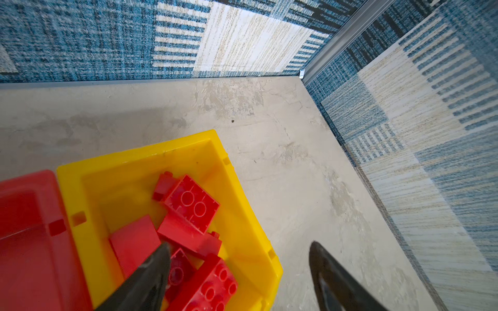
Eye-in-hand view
The lateral and vertical move bringing the gripper in line with the red container @ x=42, y=279 is 6.1 in left and 2.4 in down.
The red container @ x=42, y=279 lies ahead of the gripper tips, along the gripper axis, by 0.8 in.
